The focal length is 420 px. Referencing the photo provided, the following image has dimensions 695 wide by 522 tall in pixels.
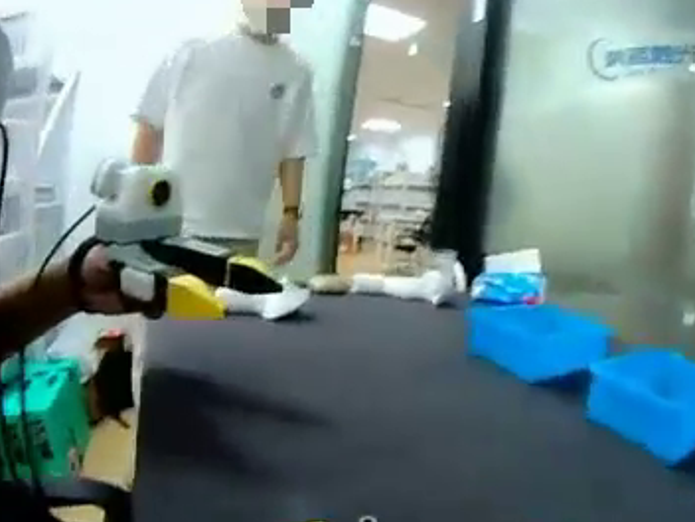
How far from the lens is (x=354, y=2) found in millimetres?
1746

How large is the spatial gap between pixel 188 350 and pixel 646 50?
2.792ft

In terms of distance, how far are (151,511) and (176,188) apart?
0.262 metres

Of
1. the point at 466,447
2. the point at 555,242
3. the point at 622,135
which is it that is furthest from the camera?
the point at 555,242

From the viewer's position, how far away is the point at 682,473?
0.715 ft

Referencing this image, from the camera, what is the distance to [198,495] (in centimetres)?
20.6

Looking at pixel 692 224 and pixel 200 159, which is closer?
pixel 692 224

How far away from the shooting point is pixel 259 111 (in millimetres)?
1084

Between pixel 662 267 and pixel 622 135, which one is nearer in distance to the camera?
pixel 662 267

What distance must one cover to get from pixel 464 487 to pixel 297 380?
19.5 centimetres

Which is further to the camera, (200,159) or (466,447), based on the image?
(200,159)

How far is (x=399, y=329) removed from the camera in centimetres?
56.4

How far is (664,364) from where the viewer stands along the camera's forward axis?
14.26 inches

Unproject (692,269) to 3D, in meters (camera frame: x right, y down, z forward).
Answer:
(0.520, -0.010, 0.482)

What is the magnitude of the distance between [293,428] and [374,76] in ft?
5.623

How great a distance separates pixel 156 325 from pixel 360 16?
70.76 inches

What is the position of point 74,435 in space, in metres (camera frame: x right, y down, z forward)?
(-0.990, 0.538, 1.140)

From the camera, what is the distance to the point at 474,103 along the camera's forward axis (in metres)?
0.927

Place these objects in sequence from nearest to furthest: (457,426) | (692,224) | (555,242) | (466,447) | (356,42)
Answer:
(466,447) → (457,426) → (692,224) → (555,242) → (356,42)

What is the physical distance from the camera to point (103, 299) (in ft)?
1.080

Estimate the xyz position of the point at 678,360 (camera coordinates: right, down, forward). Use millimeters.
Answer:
(367, 99, 350)

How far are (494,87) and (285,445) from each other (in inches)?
37.23

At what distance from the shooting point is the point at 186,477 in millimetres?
220
